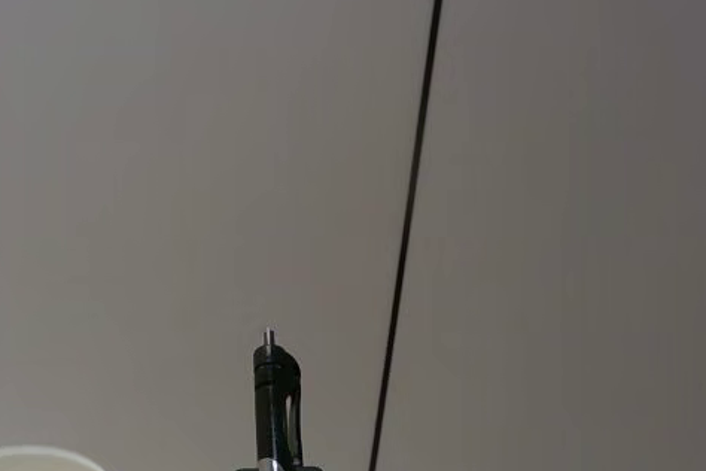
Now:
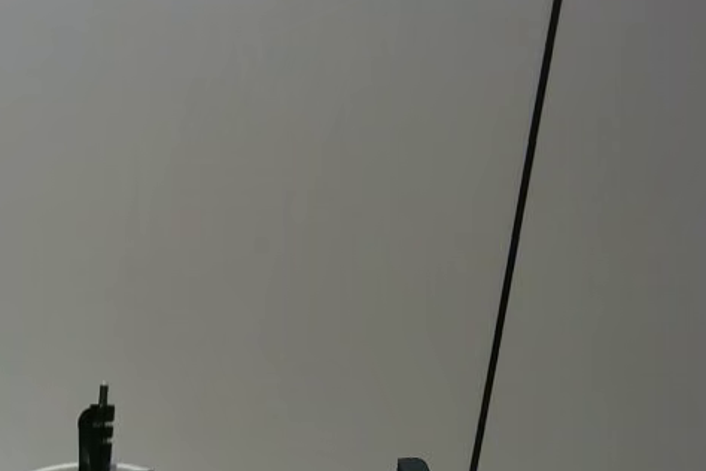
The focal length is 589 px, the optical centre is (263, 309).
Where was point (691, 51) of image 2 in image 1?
[583, 11]
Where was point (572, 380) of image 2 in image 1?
[475, 341]
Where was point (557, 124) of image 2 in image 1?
[456, 86]
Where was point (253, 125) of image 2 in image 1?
[144, 89]
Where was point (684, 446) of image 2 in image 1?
[576, 397]
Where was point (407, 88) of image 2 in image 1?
[304, 48]
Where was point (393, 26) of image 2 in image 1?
out of view
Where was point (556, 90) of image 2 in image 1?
[454, 50]
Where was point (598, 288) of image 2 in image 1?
[497, 251]
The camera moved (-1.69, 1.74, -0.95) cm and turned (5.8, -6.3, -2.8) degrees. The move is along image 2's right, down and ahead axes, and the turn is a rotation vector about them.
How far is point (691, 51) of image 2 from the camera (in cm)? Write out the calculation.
In image 1: (583, 11)
Lens distortion: small
Corrected for the turn = (583, 11) rotated by (-5.8, 6.3, 2.8) degrees = (669, 83)
Shift in y = 83 - 51 = 32 px
Pixels from centre = 83 - 309 = -226 px
Depth = (focal length * move down - pixels from centre * move ahead) / shift = (589 * 1.74 - (-226) * (-0.95)) / 32 = (1024.86 - 214.7) / 32 = 810.16 / 32 = 25.3 cm
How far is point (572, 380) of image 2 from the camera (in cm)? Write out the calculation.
In image 1: (475, 341)
Lens distortion: small
Corrected for the turn = (475, 341) rotated by (-5.8, 6.3, 2.8) degrees = (551, 417)
Shift in y = 417 - 380 = 37 px
Pixels from centre = 417 - 309 = 108 px
Depth = (focal length * move down - pixels from centre * move ahead) / shift = (589 * 1.74 - 108 * (-0.95)) / 37 = (1024.86 - (-102.6)) / 37 = 1127.46 / 37 = 30.5 cm
